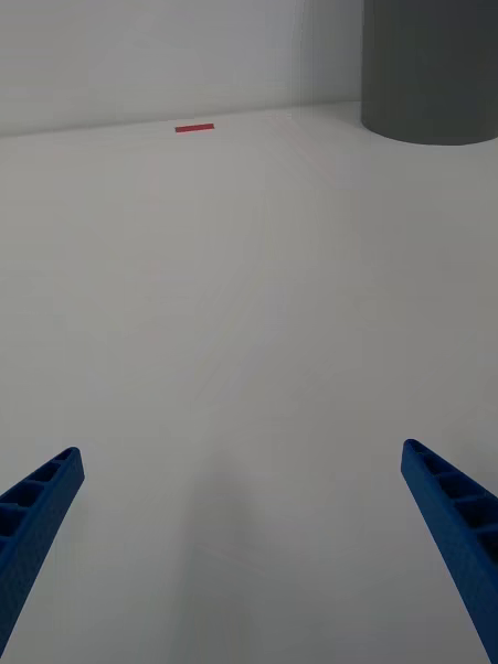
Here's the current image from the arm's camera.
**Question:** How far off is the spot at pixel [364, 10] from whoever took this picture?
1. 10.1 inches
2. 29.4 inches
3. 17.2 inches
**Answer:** 3

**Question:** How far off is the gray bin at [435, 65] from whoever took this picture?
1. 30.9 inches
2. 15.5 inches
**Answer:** 2

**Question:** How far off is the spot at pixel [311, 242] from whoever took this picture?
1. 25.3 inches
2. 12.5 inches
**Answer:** 2

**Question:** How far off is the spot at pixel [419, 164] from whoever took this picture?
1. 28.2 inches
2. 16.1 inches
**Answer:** 2

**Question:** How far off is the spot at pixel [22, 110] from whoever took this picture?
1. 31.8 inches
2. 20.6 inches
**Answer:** 2

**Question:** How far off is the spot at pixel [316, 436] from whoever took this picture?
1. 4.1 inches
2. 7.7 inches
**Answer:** 2

